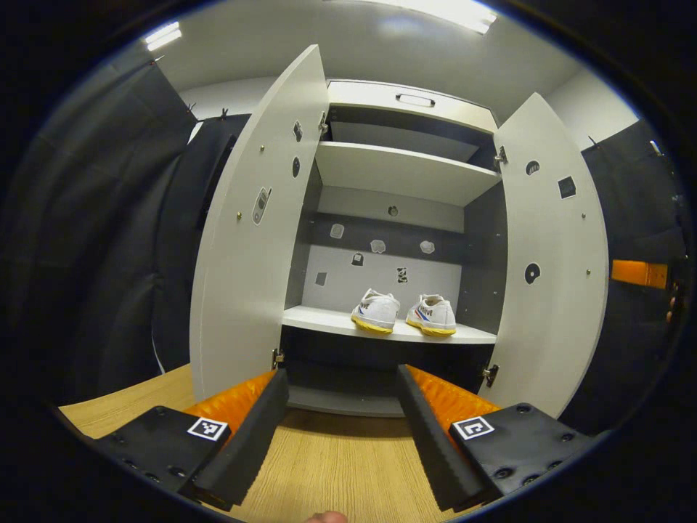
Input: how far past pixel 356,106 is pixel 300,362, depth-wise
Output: ~11.9 cm.
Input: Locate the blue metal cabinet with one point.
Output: No blue metal cabinet in this image.
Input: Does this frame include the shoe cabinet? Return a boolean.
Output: True
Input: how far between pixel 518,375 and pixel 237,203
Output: ~56.0 cm.
